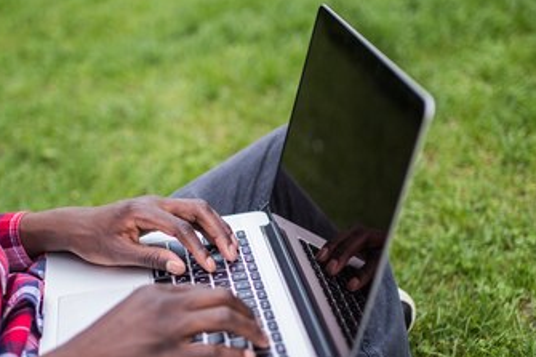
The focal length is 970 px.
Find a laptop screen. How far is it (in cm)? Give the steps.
Pixel: (351, 148)
Opposite edges: (344, 349), (351, 29)
Apparent size = √((351 - 344)² + (349 - 29)²) = 320 px
True size ≈ 25.8 cm
Distance from the camera = focal length × true size / apparent size = 970 × 25.8 / 320 = 78.2 cm
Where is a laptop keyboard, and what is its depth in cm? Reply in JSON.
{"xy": [247, 293], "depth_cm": 80.9}
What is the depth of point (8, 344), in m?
0.77
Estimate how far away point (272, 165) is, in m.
0.94
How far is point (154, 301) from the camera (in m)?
0.70
